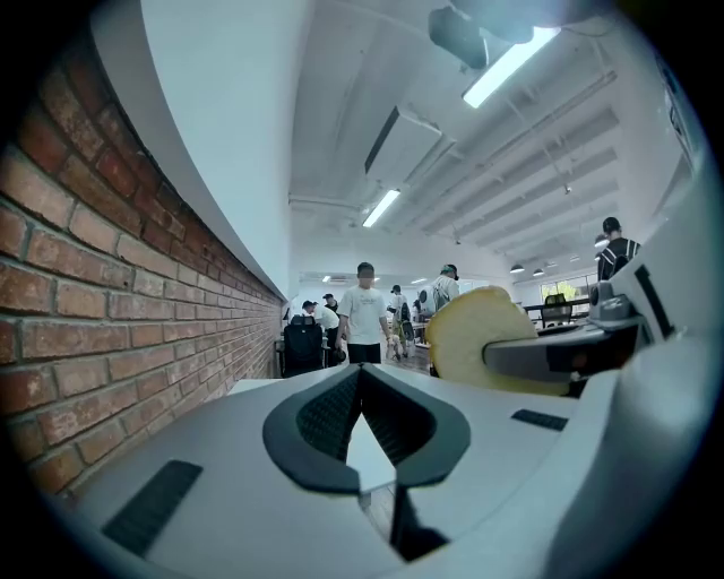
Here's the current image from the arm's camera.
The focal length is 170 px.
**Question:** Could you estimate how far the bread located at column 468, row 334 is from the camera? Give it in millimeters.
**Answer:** Approx. 142 mm.

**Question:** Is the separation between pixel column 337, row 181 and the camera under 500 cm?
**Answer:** Yes.

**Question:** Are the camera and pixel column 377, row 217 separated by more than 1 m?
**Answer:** Yes.

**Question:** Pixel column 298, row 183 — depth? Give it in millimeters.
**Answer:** Approx. 2361 mm.

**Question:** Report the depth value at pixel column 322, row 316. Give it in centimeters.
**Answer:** Approx. 291.9 cm.

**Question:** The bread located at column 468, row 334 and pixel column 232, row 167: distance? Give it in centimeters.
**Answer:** Approx. 69.0 cm.

